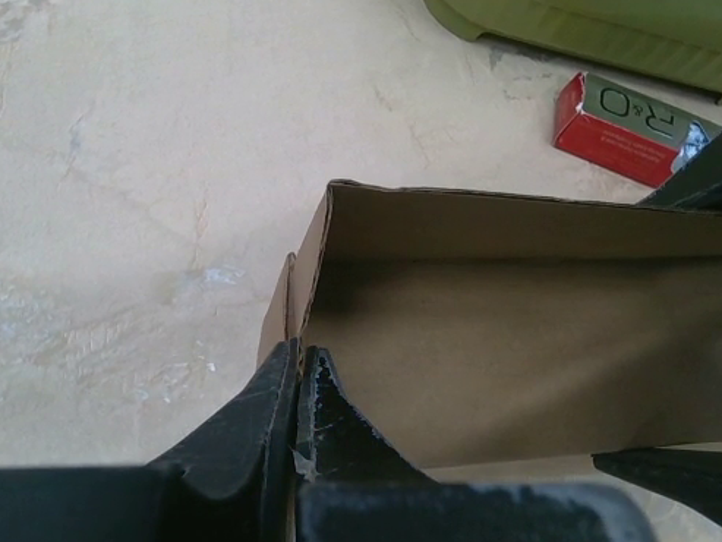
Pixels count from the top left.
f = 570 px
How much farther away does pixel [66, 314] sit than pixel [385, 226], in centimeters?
17.4 centimeters.
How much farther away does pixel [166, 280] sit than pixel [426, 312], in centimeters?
17.6 centimeters.
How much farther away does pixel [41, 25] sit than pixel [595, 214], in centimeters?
24.3 centimeters.
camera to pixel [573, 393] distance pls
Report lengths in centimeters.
16.7 centimeters.
